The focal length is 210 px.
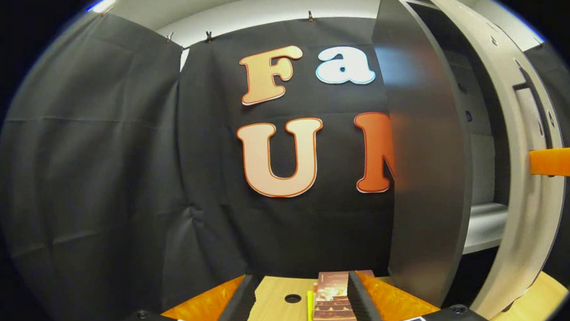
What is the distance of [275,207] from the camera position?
795mm

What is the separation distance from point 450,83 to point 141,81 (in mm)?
1044

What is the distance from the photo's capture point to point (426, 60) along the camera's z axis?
250mm

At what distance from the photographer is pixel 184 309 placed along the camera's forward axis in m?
0.073

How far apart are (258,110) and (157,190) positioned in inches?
21.97

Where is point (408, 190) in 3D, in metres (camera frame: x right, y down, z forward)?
(0.291, 0.073, 0.410)

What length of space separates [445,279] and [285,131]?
734mm

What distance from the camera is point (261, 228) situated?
80.2 centimetres

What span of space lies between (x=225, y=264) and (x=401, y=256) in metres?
0.748

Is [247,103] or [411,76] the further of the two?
[247,103]

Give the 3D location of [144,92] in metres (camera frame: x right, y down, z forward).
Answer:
(-0.625, -0.371, 0.703)

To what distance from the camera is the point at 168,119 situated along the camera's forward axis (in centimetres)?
82.7

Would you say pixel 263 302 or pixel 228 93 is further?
pixel 228 93

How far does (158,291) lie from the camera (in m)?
0.520

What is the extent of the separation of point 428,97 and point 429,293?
39.7cm

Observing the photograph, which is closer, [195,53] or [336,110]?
[336,110]

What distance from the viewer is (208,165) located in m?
0.864

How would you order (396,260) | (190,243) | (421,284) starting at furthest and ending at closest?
(190,243)
(396,260)
(421,284)

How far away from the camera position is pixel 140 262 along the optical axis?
0.511 meters

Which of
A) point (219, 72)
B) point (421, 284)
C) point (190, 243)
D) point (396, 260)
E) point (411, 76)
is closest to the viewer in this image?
point (421, 284)

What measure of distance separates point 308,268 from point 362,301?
0.770 meters

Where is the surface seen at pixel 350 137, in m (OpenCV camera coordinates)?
(0.237, -0.101, 0.715)

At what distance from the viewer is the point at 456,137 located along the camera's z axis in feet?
0.684
